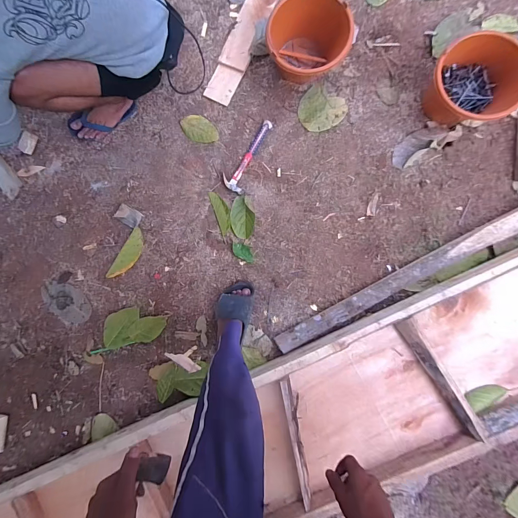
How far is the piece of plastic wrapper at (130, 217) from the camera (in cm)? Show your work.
Edge pixels: (117, 209), (140, 223)
Real span parallel to the image plane ≈ 9.8 cm
Span in the image = √((140 − 117)² + (223 − 209)²) = 27 px
Focal length ≈ 300 px
Depth = focal length × real span / span in the image = 300 × 9.8 / 27 = 108.9 cm
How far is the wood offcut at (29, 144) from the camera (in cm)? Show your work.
Edge pixels: (31, 133), (23, 154)
Real span parallel to the image plane ≈ 8.3 cm
Span in the image = √((31 − 23)² + (154 − 133)²) = 22 px
Depth = focal length × real span / span in the image = 300 × 8.3 / 22 = 113.2 cm
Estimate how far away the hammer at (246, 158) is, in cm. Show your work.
Edge pixels: (265, 120), (232, 192)
Real span parallel to the image plane ≈ 27.9 cm
Span in the image = √((265 − 232)² + (192 − 120)²) = 79 px
Depth = focal length × real span / span in the image = 300 × 27.9 / 79 = 105.9 cm
